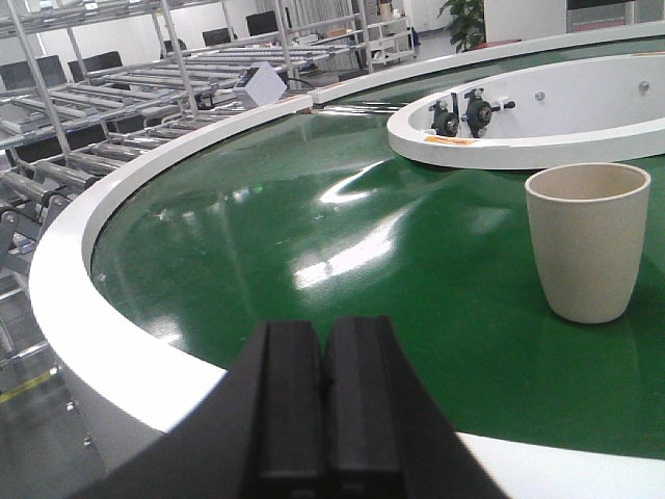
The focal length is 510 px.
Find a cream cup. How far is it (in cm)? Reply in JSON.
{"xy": [587, 241], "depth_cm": 33.9}
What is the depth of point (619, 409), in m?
0.30
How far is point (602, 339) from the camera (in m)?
0.35
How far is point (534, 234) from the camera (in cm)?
37.1
